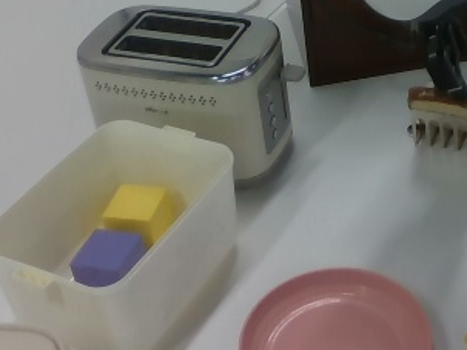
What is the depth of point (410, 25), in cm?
106.0
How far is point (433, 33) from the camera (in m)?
1.06
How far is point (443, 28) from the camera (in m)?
1.07
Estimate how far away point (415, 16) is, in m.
0.88
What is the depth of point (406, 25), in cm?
106.7
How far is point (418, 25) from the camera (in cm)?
105.5
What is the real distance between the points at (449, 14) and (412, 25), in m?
0.04
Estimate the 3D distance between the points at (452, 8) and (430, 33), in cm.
3.7
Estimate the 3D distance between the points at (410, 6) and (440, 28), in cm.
20.0
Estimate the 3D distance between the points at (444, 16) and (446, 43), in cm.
3.8
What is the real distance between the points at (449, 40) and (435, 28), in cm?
3.8
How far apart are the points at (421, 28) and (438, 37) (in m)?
0.02
